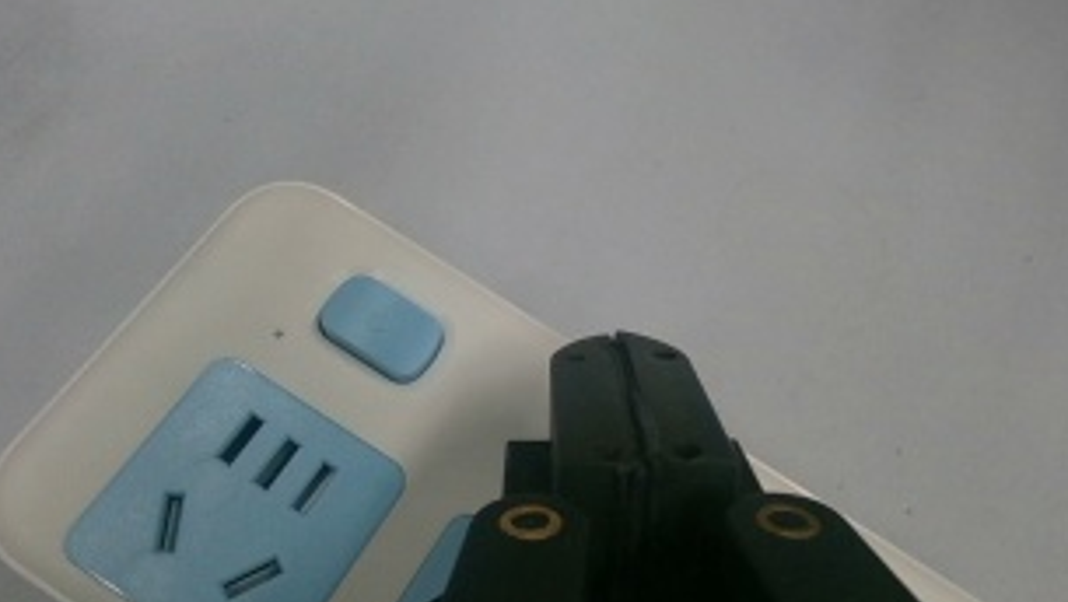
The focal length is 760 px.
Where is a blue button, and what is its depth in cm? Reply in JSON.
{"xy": [383, 327], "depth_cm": 11.9}
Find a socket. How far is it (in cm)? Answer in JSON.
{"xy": [236, 509], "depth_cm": 10.8}
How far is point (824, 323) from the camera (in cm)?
16.5
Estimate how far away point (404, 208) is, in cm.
16.0
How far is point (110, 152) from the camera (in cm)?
15.5
